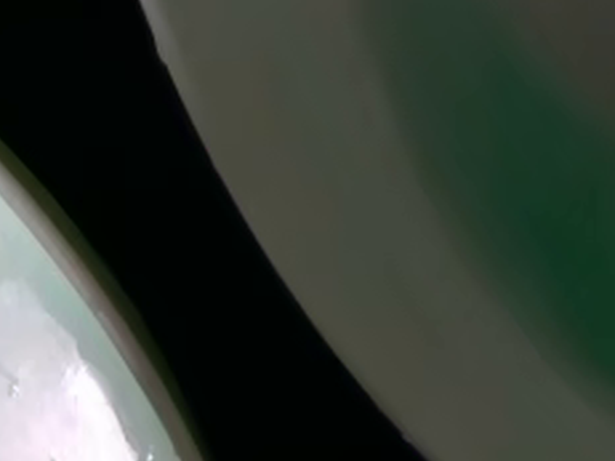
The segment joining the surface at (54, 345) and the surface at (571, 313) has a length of 0.053 m.
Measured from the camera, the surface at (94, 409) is 0.092 m away.
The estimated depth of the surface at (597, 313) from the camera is 0.079 m.
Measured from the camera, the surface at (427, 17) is 0.075 m away.
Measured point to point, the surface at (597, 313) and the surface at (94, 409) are 0.052 m apart.
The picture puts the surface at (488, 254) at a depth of 0.077 m.
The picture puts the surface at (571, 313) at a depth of 0.078 m.
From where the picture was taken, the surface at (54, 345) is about 0.091 m away.
